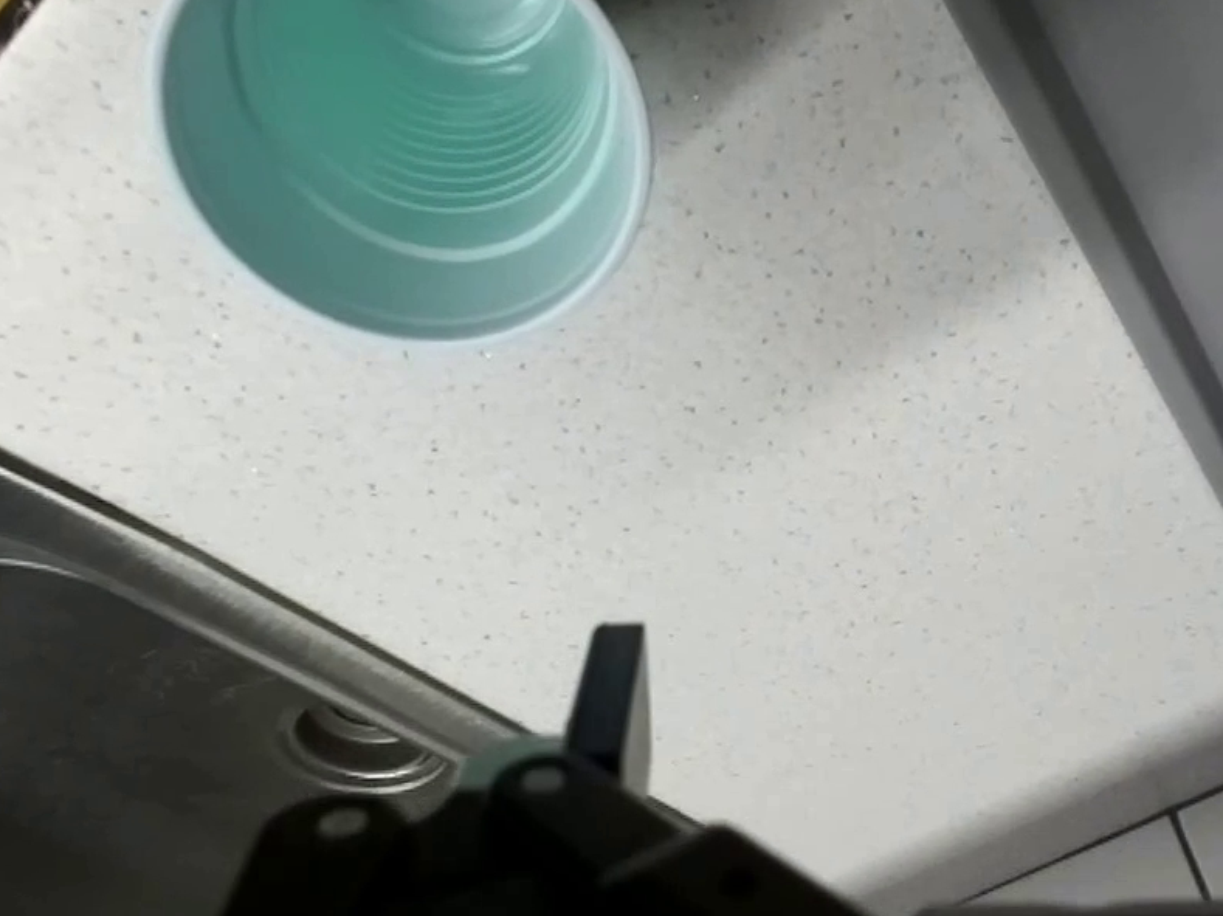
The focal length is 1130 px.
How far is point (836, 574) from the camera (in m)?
0.486
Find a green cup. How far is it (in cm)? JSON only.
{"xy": [402, 126], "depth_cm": 28.6}
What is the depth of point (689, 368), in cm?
40.3
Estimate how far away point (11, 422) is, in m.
0.395
